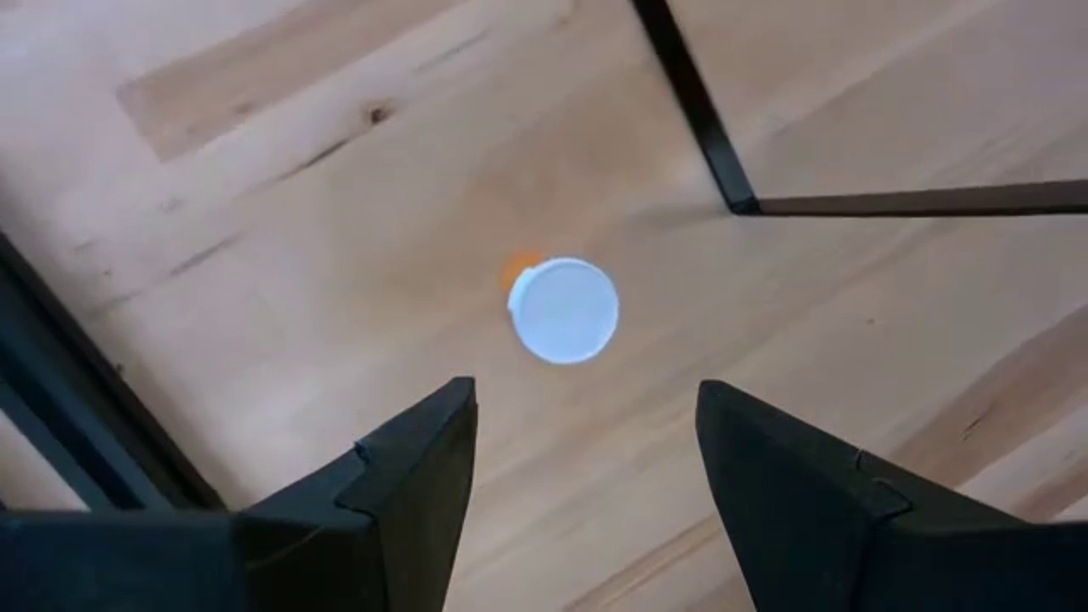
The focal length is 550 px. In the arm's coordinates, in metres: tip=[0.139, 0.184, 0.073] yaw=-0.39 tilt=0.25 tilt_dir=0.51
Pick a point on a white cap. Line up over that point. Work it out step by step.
White cap: pixel (565, 298)
Where the gripper would land: (539, 329)
Offset right in the image ≈ -0.002 m
Offset up in the image ≈ 0.018 m
Image right, in the arm's axes = (cos(yaw), sin(yaw)) = (cos(-0.39), sin(-0.39)) = (0.925, -0.380)
Image up, in the arm's axes = (-sin(yaw), cos(yaw)) = (0.380, 0.925)
Move = offset right × image right + offset up × image up = -0.002 × (0.925, -0.380) + 0.018 × (0.380, 0.925) = (0.005, 0.017) m
Goal = tip + move = (0.139, 0.184) + (0.005, 0.017) = (0.144, 0.201) m
Length of the move = √(0.005² + 0.017²) = 0.018 m
Lined up before the move (within 0.02 m)? 0.018 < 0.02, so yes
